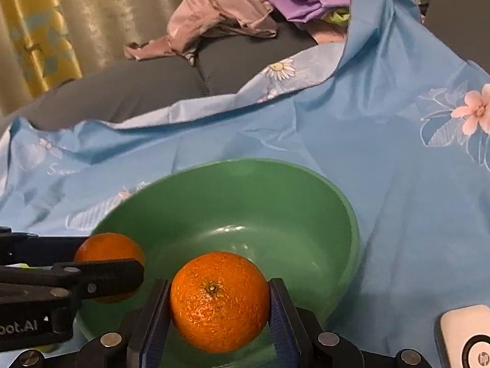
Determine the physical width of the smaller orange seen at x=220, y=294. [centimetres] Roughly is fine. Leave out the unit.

4

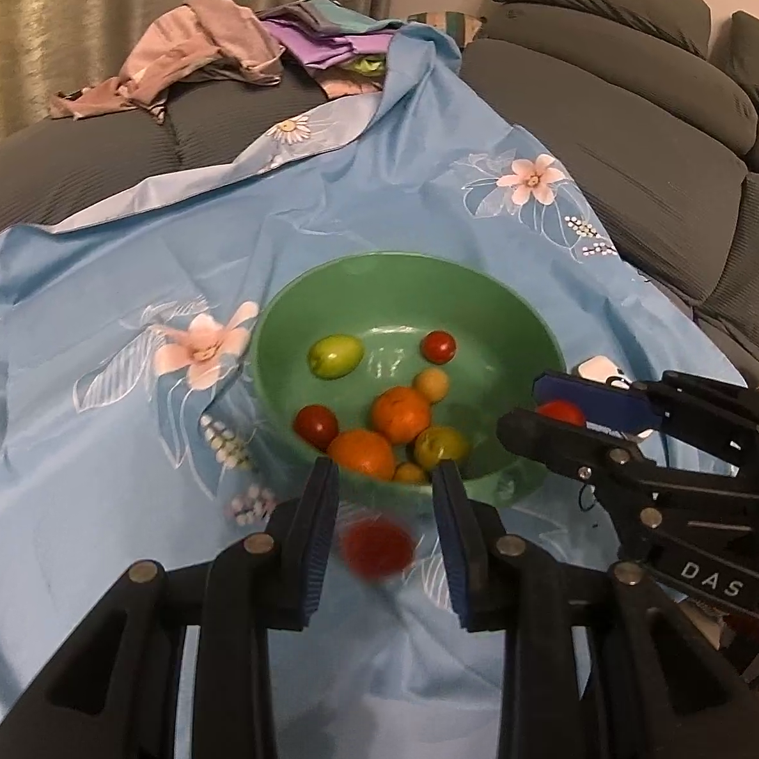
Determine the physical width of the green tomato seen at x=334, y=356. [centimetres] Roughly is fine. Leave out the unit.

5

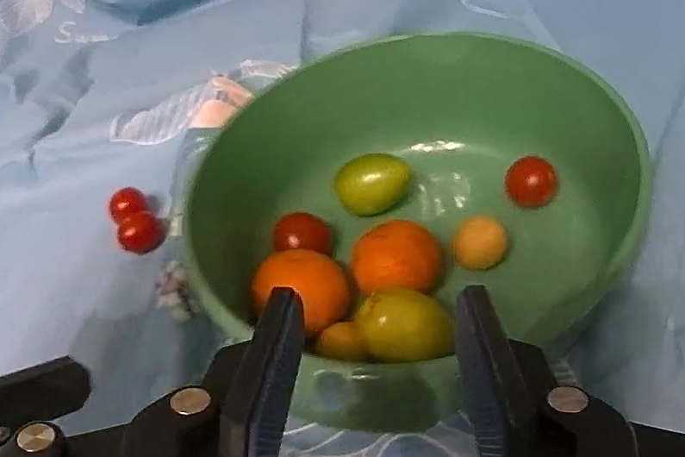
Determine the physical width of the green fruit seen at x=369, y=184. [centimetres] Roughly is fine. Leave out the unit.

4

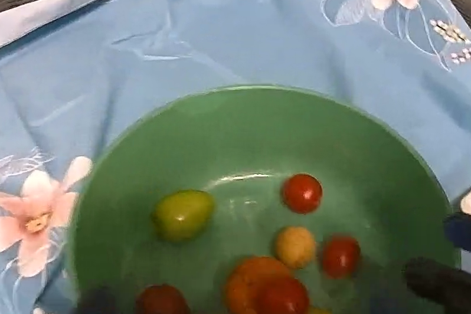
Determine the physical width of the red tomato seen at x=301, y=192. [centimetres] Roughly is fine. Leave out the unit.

3

